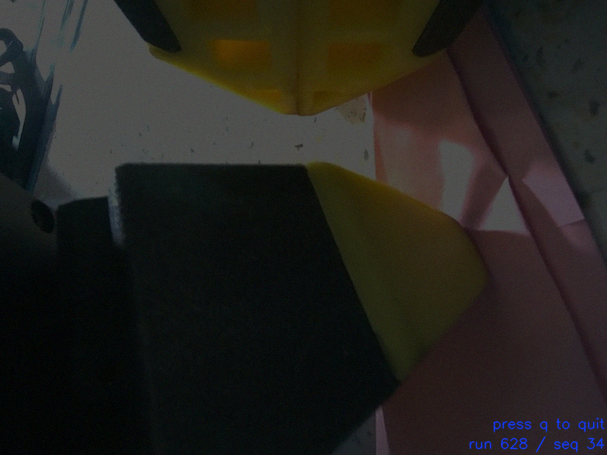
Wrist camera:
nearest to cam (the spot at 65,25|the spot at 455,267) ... the spot at 455,267
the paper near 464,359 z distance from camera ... 0.082 metres
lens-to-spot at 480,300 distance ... 0.078 metres
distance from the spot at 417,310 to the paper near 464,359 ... 0.041 metres
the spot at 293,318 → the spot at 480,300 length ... 0.050 metres
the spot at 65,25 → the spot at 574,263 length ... 0.256 metres
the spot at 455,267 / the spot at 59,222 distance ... 0.069 metres
